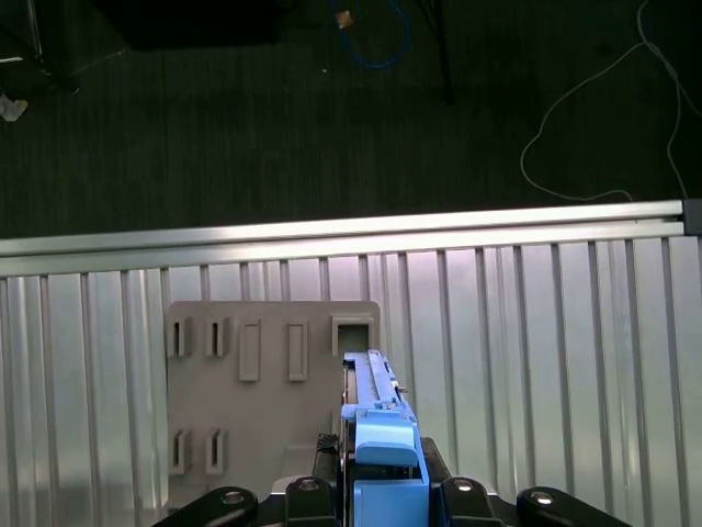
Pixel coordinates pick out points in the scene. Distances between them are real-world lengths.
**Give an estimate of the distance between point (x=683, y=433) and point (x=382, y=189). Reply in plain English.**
They're about 95.0cm apart.

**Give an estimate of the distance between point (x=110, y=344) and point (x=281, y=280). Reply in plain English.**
They're about 18.0cm apart.

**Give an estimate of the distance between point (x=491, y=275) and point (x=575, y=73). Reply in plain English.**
They're about 118.7cm apart.

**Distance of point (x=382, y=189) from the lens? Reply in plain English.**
Looks like 127.1cm.

